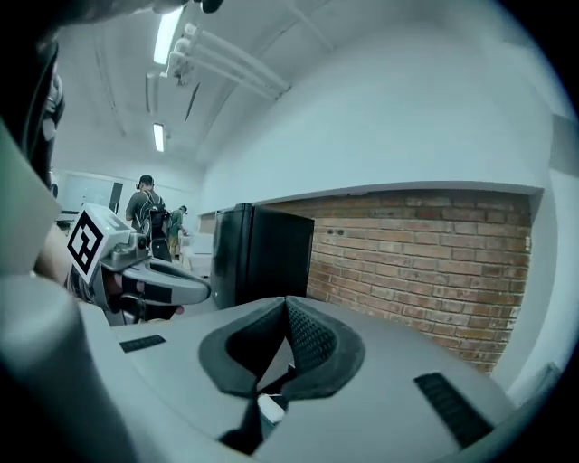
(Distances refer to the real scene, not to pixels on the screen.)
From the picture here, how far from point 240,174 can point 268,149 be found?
0.565 m

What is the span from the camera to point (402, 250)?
545mm

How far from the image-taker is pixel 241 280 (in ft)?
1.441

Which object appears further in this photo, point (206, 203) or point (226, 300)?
point (206, 203)

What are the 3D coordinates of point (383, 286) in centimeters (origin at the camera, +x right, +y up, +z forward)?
(48.1, -29.0, 58.1)

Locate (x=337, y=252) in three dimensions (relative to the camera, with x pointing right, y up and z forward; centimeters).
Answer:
(30.0, -14.3, 78.8)

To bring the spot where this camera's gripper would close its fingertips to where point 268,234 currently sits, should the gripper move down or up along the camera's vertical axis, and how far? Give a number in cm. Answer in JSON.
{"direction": "up", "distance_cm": 3.2}

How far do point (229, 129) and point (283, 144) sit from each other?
1.973m

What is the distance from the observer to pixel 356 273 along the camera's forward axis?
69.0cm

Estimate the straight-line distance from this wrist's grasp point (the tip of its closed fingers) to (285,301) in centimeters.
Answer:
0.8

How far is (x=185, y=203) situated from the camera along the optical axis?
10.848ft

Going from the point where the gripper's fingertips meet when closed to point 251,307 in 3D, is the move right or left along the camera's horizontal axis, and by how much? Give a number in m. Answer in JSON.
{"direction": "left", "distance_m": 0.019}

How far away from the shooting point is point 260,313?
0.264ft

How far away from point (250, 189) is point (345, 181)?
100.7 centimetres

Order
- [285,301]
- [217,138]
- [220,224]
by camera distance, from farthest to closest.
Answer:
[217,138], [220,224], [285,301]

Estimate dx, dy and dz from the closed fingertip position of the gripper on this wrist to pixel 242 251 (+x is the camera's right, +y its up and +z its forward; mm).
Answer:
(-148, -24, 337)

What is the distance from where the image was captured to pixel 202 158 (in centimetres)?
322.1

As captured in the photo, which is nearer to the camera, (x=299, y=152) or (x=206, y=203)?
(x=299, y=152)

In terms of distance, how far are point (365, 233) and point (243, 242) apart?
0.619 m

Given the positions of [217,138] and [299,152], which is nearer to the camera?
[299,152]

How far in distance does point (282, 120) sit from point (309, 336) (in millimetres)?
1557

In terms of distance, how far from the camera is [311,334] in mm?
71

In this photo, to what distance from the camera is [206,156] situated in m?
3.128

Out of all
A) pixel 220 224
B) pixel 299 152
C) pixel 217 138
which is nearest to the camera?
pixel 220 224

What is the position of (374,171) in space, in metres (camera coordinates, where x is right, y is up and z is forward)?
(0.413, 0.274, 0.558)

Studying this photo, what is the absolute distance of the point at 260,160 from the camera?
4.306 feet

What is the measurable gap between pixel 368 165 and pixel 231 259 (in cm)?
74.9
